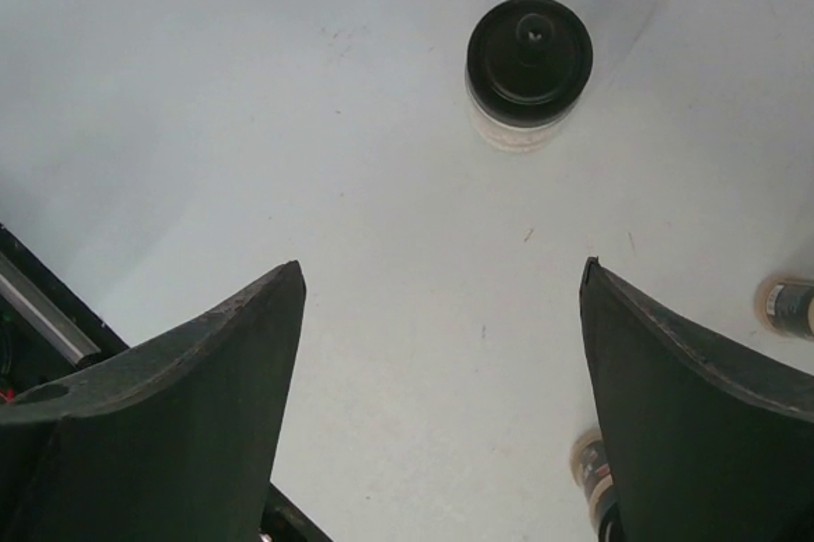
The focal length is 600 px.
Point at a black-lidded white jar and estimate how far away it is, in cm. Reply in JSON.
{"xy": [529, 54], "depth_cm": 27.4}
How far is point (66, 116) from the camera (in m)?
0.419
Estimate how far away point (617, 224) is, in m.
0.392
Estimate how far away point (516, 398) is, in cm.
38.9
